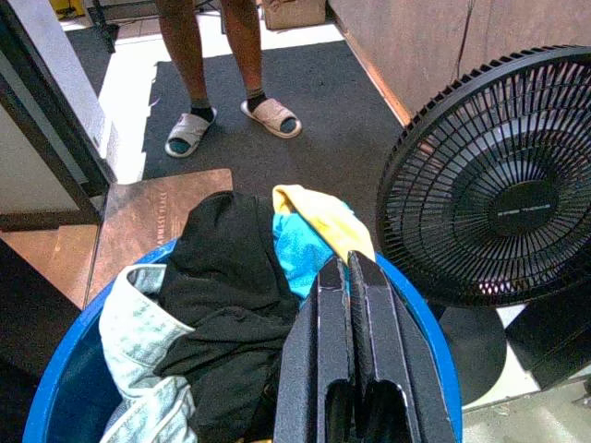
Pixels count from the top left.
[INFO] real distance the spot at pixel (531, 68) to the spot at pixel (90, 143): 1045 mm
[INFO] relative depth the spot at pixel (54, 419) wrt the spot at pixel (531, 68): -68 mm
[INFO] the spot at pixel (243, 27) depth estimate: 1093 mm
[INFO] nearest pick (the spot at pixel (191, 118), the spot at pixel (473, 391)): the spot at pixel (473, 391)
